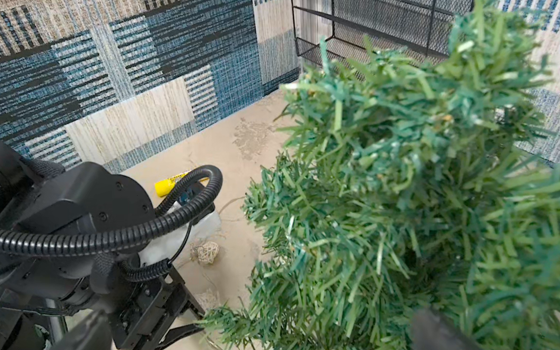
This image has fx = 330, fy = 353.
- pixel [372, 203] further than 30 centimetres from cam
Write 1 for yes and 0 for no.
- 0
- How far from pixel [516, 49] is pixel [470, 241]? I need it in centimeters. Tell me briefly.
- Straight line: 7 centimetres.
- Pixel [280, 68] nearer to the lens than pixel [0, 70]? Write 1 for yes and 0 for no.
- 0
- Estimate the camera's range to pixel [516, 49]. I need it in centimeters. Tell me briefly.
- Somewhere near 12 centimetres.
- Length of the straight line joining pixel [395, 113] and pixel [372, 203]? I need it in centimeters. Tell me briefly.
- That's roughly 4 centimetres.
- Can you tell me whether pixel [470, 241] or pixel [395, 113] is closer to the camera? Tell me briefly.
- It's pixel [395, 113].
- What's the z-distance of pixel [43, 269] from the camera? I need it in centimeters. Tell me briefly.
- Somewhere near 24 centimetres.
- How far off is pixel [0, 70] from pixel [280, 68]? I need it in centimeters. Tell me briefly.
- About 61 centimetres.
